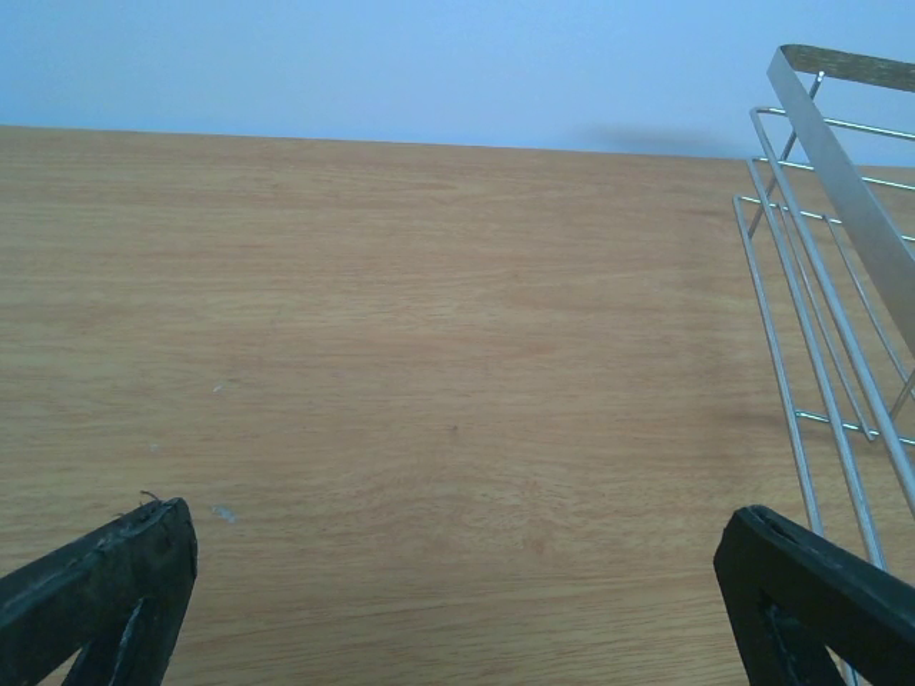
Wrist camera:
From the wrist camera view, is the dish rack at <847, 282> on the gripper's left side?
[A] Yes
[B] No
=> B
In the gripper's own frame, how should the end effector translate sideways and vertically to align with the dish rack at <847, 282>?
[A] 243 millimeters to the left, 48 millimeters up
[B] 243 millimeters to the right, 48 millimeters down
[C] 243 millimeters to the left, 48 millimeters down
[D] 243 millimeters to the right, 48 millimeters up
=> B
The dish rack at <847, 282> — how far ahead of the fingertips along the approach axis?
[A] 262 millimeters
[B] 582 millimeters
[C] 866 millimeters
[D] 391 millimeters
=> A
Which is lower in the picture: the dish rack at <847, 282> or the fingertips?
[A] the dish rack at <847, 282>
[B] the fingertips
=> B
